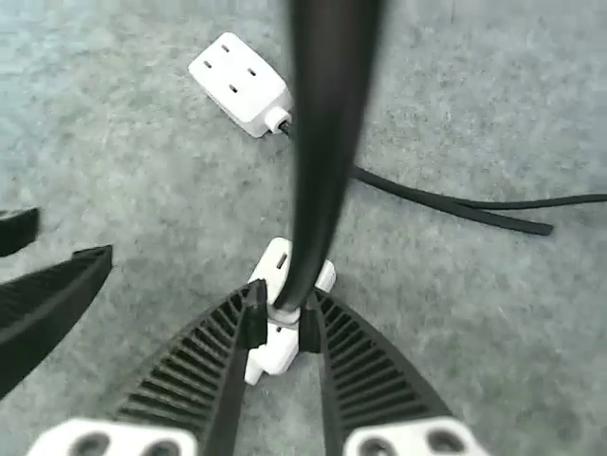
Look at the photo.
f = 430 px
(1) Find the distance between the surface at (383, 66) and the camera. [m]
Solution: approximately 0.223 metres
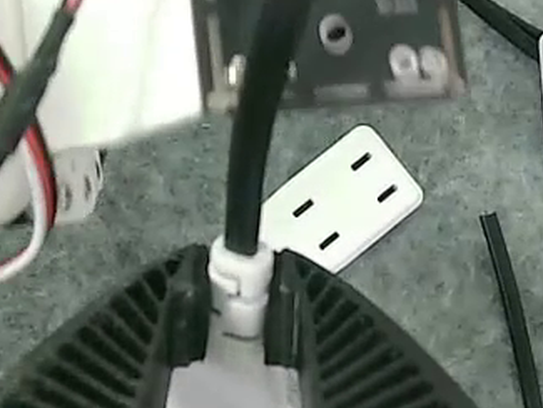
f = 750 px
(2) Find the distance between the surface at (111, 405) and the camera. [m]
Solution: approximately 0.095 metres
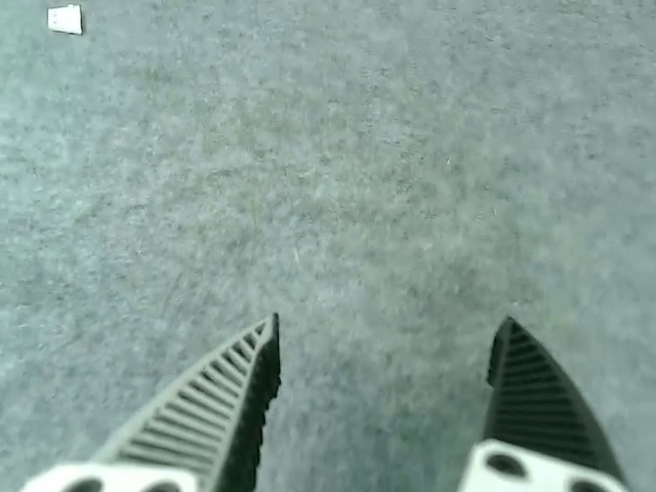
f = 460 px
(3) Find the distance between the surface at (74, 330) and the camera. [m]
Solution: approximately 0.190 metres
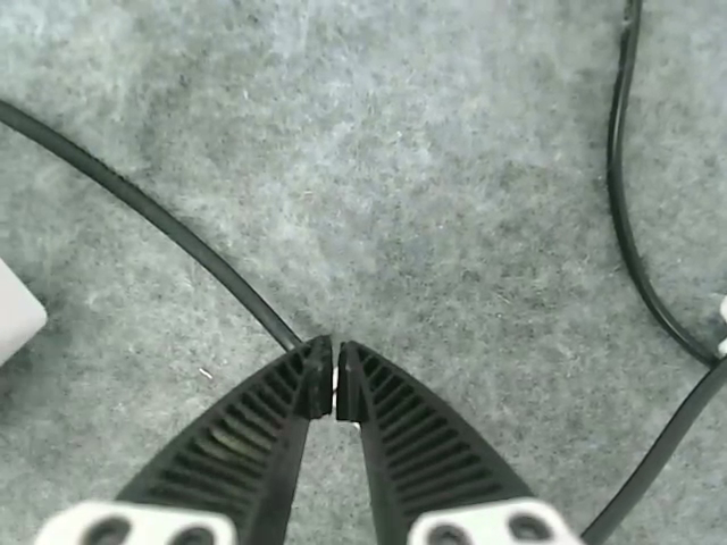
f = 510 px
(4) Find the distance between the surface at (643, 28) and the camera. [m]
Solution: approximately 0.146 metres
